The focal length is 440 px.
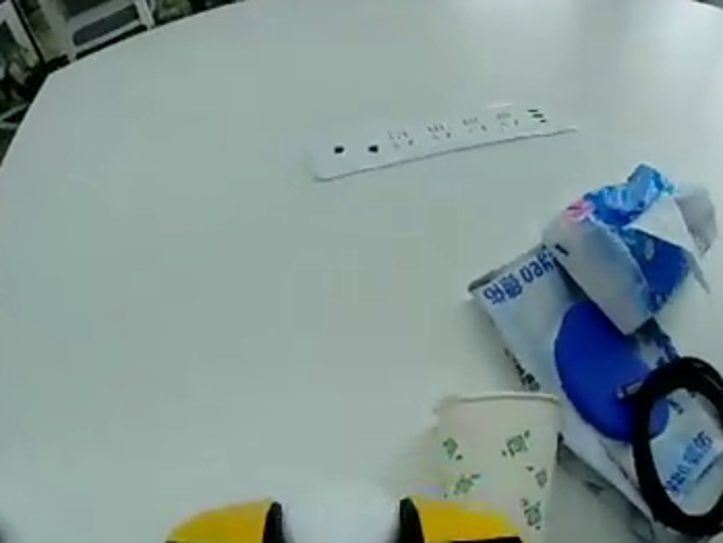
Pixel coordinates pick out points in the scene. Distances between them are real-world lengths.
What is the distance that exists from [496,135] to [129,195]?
0.717ft

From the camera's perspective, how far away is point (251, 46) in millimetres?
337

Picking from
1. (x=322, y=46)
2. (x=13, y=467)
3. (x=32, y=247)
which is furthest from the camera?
(x=322, y=46)

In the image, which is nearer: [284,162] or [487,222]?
[487,222]

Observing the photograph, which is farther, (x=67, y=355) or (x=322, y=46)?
(x=322, y=46)

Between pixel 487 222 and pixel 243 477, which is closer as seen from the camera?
pixel 243 477

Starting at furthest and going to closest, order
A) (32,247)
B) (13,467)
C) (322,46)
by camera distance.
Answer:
(322,46)
(32,247)
(13,467)

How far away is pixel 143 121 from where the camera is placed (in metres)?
0.280

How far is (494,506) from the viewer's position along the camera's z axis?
0.397 feet

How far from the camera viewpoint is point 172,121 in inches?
10.83

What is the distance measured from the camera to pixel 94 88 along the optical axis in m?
0.337

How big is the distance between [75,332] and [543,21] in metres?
0.458

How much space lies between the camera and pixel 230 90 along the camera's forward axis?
0.291m

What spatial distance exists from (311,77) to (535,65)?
17.2 cm

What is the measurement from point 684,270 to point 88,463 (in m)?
0.276

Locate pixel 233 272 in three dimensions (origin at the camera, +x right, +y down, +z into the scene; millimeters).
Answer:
(-58, 0, 192)

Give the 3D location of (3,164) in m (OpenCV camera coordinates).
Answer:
(-0.317, -0.101, 0.284)

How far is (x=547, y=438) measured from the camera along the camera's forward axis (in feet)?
0.441

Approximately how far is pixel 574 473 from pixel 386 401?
7.5cm

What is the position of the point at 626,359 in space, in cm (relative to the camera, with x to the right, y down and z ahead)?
(10.7, 3.4, 15.0)

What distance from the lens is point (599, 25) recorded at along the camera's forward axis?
363mm

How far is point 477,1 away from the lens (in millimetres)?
385

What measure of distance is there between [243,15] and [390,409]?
42.3 centimetres
